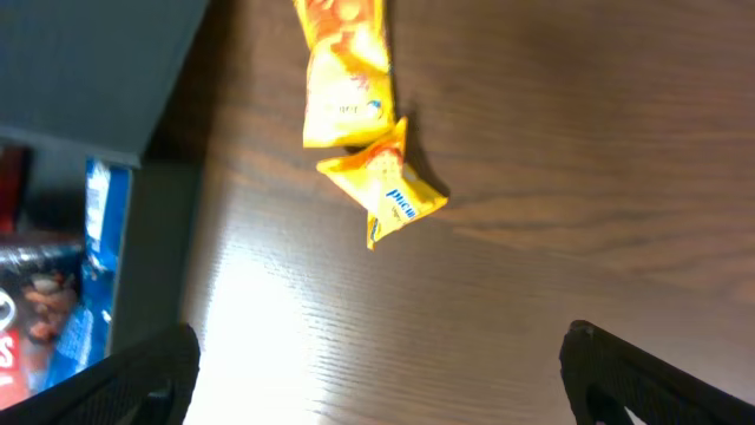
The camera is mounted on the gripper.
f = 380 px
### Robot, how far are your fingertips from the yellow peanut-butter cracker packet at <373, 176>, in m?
0.154 metres

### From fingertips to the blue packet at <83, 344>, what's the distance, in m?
0.224 metres

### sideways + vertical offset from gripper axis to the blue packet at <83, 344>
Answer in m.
left 0.175 metres, down 0.096 metres

